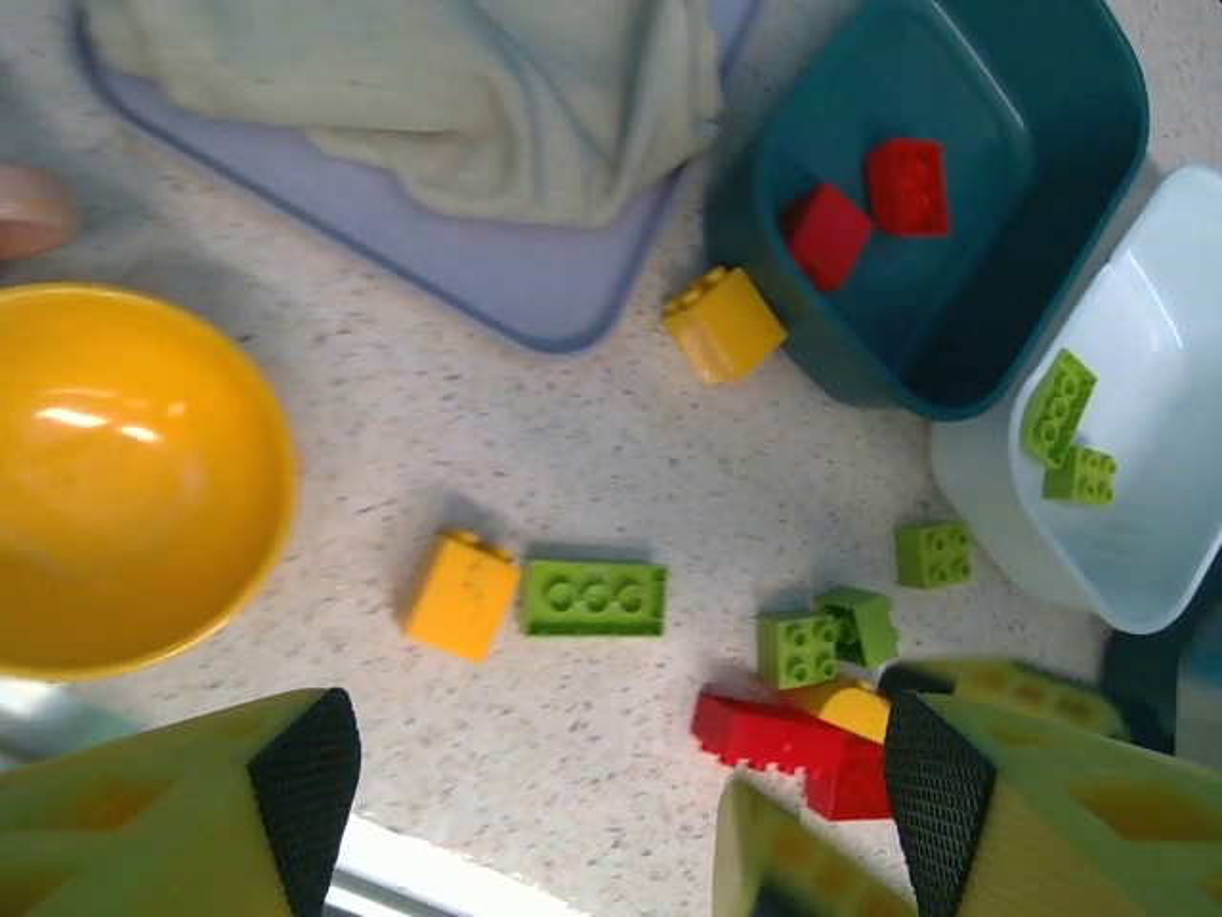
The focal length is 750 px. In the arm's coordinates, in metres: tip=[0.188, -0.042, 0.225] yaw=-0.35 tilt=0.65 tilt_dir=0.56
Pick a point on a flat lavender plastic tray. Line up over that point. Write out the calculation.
Flat lavender plastic tray: at (537, 289)
Spot straight below the gripper: (391, 557)
Gap right in the picture: about 0.059 m
Gap up in the picture: about 0.112 m
Picture right, in the arm's axes = (cos(yaw), sin(yaw)) = (cos(-0.35), sin(-0.35)) = (0.939, -0.343)
Picture up, in the arm's axes = (-sin(yaw), cos(yaw)) = (0.343, 0.939)
Move = gap right * picture right + gap up * picture up = 0.059 * (0.939, -0.343) + 0.112 * (0.343, 0.939) = (0.094, 0.085) m
New position = tip + move = (0.188, -0.042) + (0.094, 0.085) = (0.282, 0.043) m
Distance to move = sqrt(0.094^2 + 0.085^2) = 0.127 m
Lined up before moving (within 0.02 m)? 0.127 >= 0.02, so no
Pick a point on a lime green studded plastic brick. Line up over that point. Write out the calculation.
Lime green studded plastic brick: at (592, 595)
Spot straight below the gripper: (391, 557)
Gap right in the picture: about 0.082 m
Gap up in the picture: about -0.018 m
Picture right, in the arm's axes = (cos(yaw), sin(yaw)) = (cos(-0.35), sin(-0.35)) = (0.939, -0.343)
Picture up, in the arm's axes = (-sin(yaw), cos(yaw)) = (0.343, 0.939)
Move = gap right * picture right + gap up * picture up = 0.082 * (0.939, -0.343) + (-0.018) * (0.343, 0.939) = (0.071, -0.045) m
New position = tip + move = (0.188, -0.042) + (0.071, -0.045) = (0.259, -0.087) m
Distance to move = sqrt(0.071^2 + (-0.045)^2) = 0.084 m
Lined up before moving (within 0.02 m)? 0.084 >= 0.02, so no
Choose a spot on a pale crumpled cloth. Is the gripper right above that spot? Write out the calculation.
Pale crumpled cloth: at (440, 94)
Spot straight below the gripper: (391, 557)
Gap right in the picture: about 0.009 m
Gap up in the picture: about 0.170 m
Picture right, in the arm's axes = (cos(yaw), sin(yaw)) = (cos(-0.35), sin(-0.35)) = (0.939, -0.343)
Picture up, in the arm's axes = (-sin(yaw), cos(yaw)) = (0.343, 0.939)
Move = gap right * picture right + gap up * picture up = 0.009 * (0.939, -0.343) + 0.170 * (0.343, 0.939) = (0.067, 0.157) m
New position = tip + move = (0.188, -0.042) + (0.067, 0.157) = (0.255, 0.115) m
Distance to move = sqrt(0.067^2 + 0.157^2) = 0.171 m
Lined up (within 0.02 m)? 0.171 >= 0.02, so no
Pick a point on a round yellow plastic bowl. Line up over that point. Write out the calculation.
Round yellow plastic bowl: at (115, 480)
Spot straight below the gripper: (391, 557)
Gap right in the picture: about -0.091 m
Gap up in the picture: about 0.031 m
Picture right, in the arm's axes = (cos(yaw), sin(yaw)) = (cos(-0.35), sin(-0.35)) = (0.939, -0.343)
Picture up, in the arm's axes = (-sin(yaw), cos(yaw)) = (0.343, 0.939)
Move = gap right * picture right + gap up * picture up = -0.091 * (0.939, -0.343) + 0.031 * (0.343, 0.939) = (-0.075, 0.060) m
New position = tip + move = (0.188, -0.042) + (-0.075, 0.060) = (0.113, 0.018) m
Distance to move = sqrt((-0.075)^2 + 0.060^2) = 0.096 m
Lined up before moving (within 0.02 m)? 0.096 >= 0.02, so no
